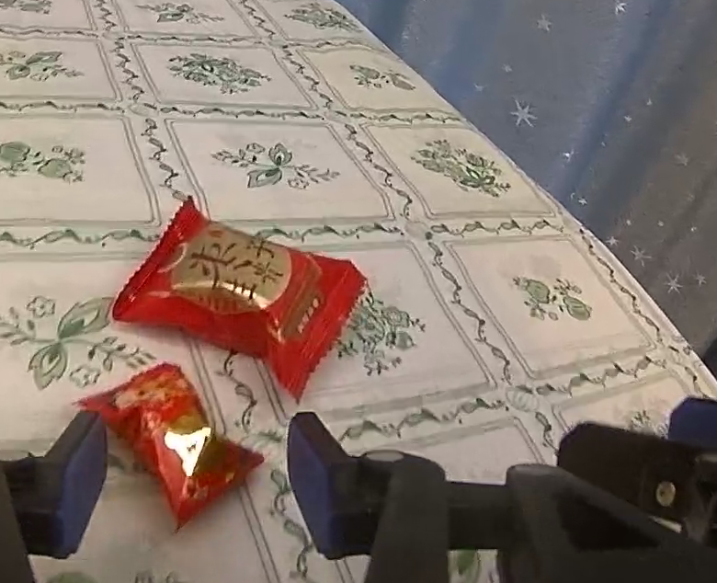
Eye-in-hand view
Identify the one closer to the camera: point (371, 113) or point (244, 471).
point (244, 471)
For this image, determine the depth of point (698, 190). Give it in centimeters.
About 99.9 cm from the camera.
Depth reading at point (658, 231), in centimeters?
It's roughly 105.6 cm from the lens.
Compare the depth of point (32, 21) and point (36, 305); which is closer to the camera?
Point (36, 305), by the look of it.
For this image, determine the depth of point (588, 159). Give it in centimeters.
It's 90.5 cm away.
